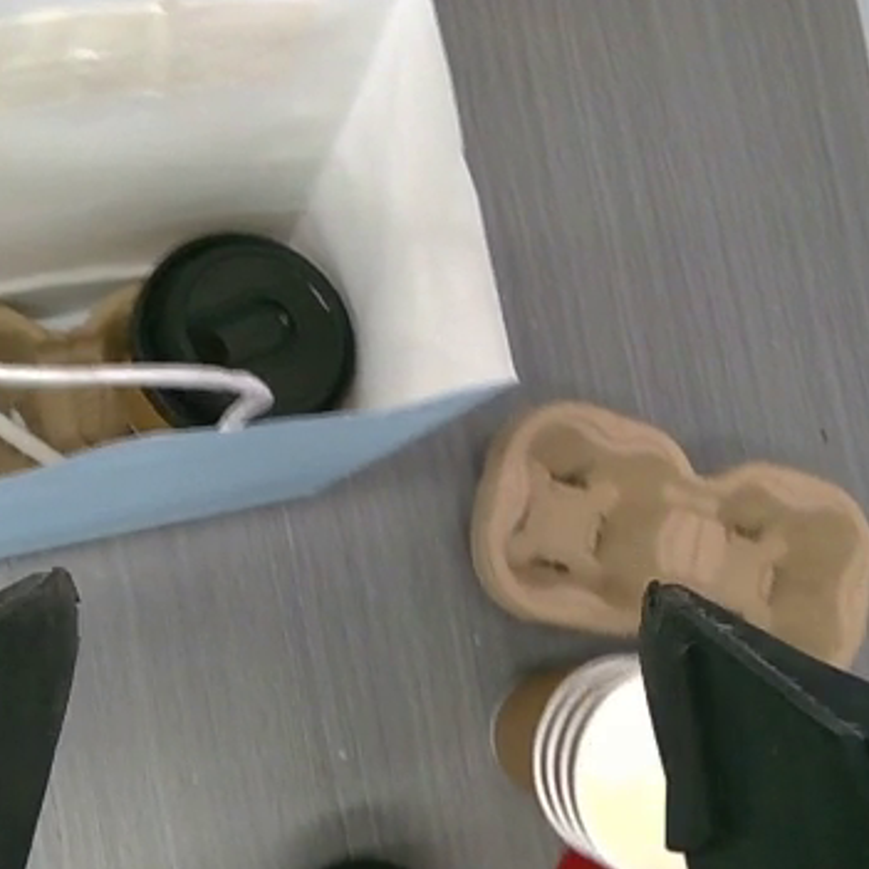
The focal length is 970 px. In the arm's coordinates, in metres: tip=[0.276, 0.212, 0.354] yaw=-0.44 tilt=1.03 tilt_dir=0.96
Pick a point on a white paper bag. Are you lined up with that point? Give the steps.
White paper bag: at (13, 134)
Where the gripper would land, going straight down: (177, 609)
Error right in the image ≈ -0.068 m
Error up in the image ≈ 0.135 m
Image right, in the arm's axes = (cos(yaw), sin(yaw)) = (cos(-0.44), sin(-0.44)) = (0.905, -0.426)
Image up, in the arm's axes = (-sin(yaw), cos(yaw)) = (0.426, 0.905)
Move = error right × image right + error up × image up = -0.068 × (0.905, -0.426) + 0.135 × (0.426, 0.905) = (-0.004, 0.151) m
Target = tip + move = (0.276, 0.212) + (-0.004, 0.151) = (0.272, 0.363) m
Length of the move = √((-0.004)² + 0.151²) = 0.151 m
Lined up (within 0.02 m)? 0.151 ≥ 0.02, so no
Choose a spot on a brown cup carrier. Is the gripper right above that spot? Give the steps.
Brown cup carrier: at (597, 511)
Where the gripper would land, going straight down: (177, 609)
Error right in the image ≈ 0.212 m
Error up in the image ≈ 0.051 m
Image right, in the arm's axes = (cos(yaw), sin(yaw)) = (cos(-0.44), sin(-0.44)) = (0.905, -0.426)
Image up, in the arm's axes = (-sin(yaw), cos(yaw)) = (0.426, 0.905)
Move = error right × image right + error up × image up = 0.212 × (0.905, -0.426) + 0.051 × (0.426, 0.905) = (0.214, -0.044) m
Target = tip + move = (0.276, 0.212) + (0.214, -0.044) = (0.490, 0.168) m
Length of the move = √(0.214² + (-0.044)²) = 0.218 m
Lined up (within 0.02 m)? 0.218 ≥ 0.02, so no
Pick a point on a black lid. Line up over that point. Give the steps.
Black lid: at (233, 300)
Where the gripper would land, going straight down: (177, 609)
Error right in the image ≈ 0.007 m
Error up in the image ≈ 0.114 m
Image right, in the arm's axes = (cos(yaw), sin(yaw)) = (cos(-0.44), sin(-0.44)) = (0.905, -0.426)
Image up, in the arm's axes = (-sin(yaw), cos(yaw)) = (0.426, 0.905)
Move = error right × image right + error up × image up = 0.007 × (0.905, -0.426) + 0.114 × (0.426, 0.905) = (0.055, 0.100) m
Target = tip + move = (0.276, 0.212) + (0.055, 0.100) = (0.331, 0.312) m
Length of the move = √(0.055² + 0.100²) = 0.114 m
Already lined up (within 0.02 m)? 0.114 ≥ 0.02, so no
